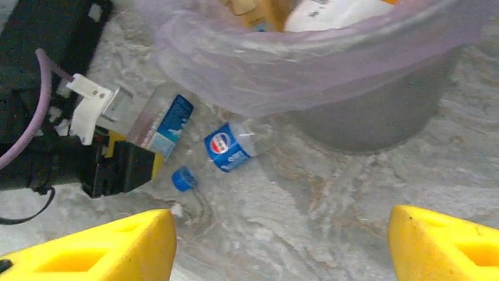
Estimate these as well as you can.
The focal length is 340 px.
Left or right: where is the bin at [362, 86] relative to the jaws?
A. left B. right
B.
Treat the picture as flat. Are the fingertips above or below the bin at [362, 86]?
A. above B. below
B.
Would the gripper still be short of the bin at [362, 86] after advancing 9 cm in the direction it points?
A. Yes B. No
A.
